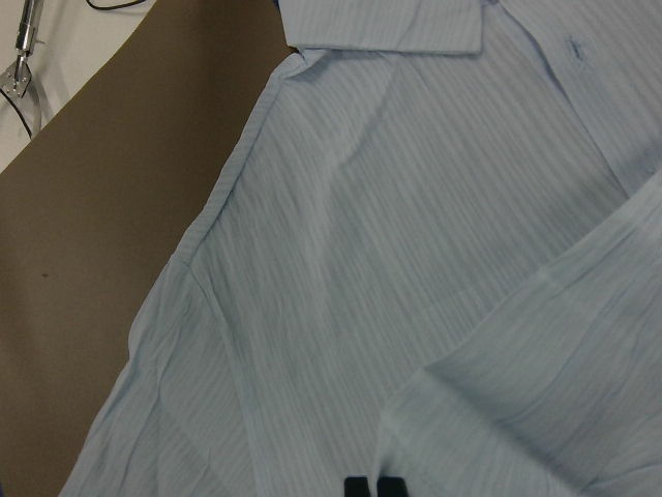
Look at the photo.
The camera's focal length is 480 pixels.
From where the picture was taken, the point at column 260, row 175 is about 0.307 m away.
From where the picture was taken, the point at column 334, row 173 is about 0.284 m away.
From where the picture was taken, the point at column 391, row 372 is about 0.254 m away.
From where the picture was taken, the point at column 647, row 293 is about 0.210 m away.
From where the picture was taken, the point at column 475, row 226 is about 0.247 m away.
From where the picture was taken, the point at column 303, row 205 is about 0.290 m away.
